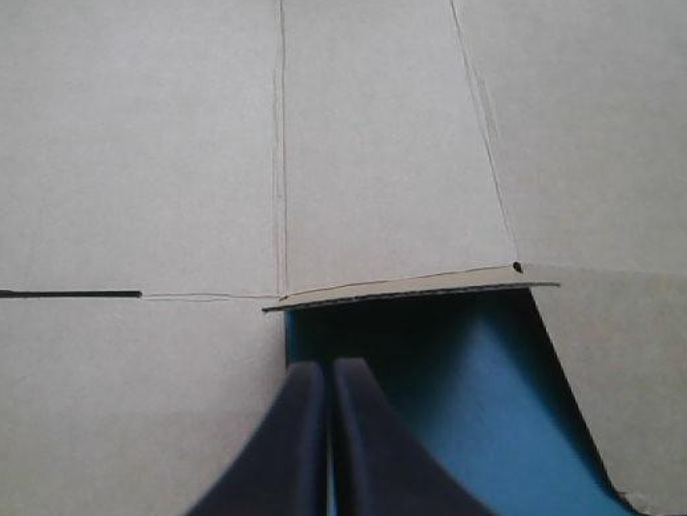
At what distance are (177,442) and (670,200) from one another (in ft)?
0.889

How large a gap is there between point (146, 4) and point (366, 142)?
0.149m

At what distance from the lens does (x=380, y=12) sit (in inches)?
15.26

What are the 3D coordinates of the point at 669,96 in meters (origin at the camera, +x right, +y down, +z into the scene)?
(0.188, -0.094, 0.388)

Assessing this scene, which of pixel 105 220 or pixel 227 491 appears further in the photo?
pixel 105 220

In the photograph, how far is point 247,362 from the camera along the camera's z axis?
0.263 m

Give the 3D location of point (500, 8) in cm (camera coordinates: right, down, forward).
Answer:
(9.6, -15.4, 40.6)

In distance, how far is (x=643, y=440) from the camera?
0.279 meters

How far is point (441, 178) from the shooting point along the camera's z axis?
332 mm

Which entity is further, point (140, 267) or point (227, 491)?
point (140, 267)

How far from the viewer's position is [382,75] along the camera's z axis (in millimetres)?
363

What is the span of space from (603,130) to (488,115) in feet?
0.213

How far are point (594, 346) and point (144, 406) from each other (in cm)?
19.3

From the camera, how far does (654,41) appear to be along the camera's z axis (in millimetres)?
411

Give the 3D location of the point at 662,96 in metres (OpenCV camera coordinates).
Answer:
(0.184, -0.094, 0.387)

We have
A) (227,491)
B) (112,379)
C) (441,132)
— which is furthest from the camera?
(441,132)

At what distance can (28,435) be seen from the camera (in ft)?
0.777

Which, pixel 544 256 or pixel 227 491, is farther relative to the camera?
pixel 544 256

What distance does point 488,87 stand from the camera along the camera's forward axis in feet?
1.216

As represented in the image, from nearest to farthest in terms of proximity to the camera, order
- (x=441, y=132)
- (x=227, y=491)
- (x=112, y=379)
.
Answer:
(x=227, y=491), (x=112, y=379), (x=441, y=132)

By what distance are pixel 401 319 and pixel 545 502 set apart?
89mm

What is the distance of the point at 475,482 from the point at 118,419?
0.449 ft

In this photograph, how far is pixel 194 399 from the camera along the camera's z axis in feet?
0.830
